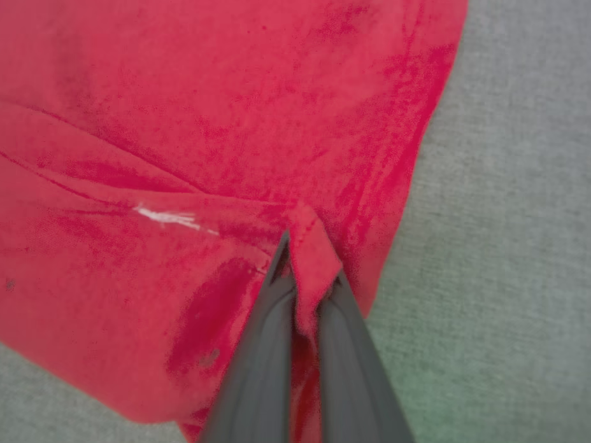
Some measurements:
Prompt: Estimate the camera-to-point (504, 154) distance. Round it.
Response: 0.11m.

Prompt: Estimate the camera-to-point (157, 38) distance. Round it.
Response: 0.13m.

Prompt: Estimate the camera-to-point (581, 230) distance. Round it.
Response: 0.10m.

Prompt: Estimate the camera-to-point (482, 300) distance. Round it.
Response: 0.10m.

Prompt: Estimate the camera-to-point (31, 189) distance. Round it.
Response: 0.11m.

